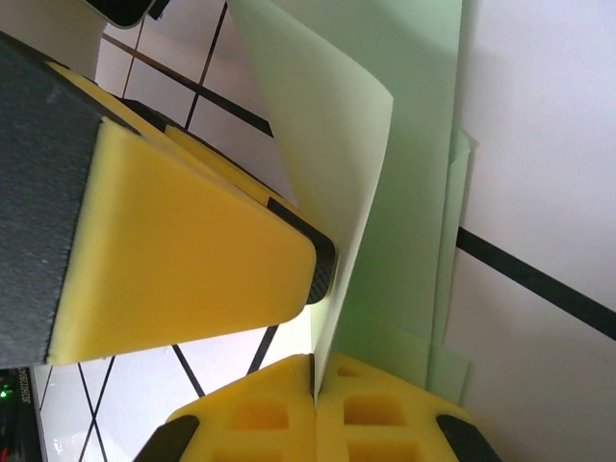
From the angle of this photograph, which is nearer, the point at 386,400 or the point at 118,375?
the point at 386,400

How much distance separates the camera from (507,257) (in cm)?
7.3

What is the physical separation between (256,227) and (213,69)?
0.126 metres

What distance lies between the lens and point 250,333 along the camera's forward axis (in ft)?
0.420

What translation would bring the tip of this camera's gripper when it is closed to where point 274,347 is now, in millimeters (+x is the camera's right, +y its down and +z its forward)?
(-12, 1, 26)

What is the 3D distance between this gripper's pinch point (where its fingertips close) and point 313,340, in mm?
13

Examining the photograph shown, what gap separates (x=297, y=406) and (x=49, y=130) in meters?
0.058

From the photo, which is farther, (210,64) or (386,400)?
(210,64)

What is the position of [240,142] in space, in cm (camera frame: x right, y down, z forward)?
(-2.5, -3.5, 14.3)

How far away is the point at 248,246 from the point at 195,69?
14.3cm

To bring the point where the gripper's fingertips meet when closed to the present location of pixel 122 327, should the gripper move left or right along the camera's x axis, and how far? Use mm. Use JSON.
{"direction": "left", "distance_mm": 29}

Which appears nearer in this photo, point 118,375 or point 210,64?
point 210,64

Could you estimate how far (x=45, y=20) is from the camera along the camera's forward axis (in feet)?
0.336

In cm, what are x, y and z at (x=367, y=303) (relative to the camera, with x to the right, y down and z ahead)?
(1.5, 1.7, 9.3)

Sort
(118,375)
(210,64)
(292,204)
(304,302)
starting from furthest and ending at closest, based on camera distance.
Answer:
(118,375) → (210,64) → (292,204) → (304,302)

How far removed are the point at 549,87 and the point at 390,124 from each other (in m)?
0.033

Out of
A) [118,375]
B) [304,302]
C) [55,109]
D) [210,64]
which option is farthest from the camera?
[118,375]

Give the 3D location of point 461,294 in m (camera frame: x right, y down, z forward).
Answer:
(0.032, 0.012, 0.079)

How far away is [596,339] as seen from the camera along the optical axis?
0.063m

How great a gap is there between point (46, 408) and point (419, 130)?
36.8 centimetres

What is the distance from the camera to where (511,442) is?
0.230 feet

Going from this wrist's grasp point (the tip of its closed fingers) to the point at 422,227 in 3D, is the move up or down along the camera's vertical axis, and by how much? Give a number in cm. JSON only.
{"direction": "up", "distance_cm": 3.6}

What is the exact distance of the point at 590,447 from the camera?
62mm

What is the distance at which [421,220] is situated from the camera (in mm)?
85

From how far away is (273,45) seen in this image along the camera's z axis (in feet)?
0.420

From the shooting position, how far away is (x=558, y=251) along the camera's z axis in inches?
2.66

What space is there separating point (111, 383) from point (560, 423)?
0.220 meters
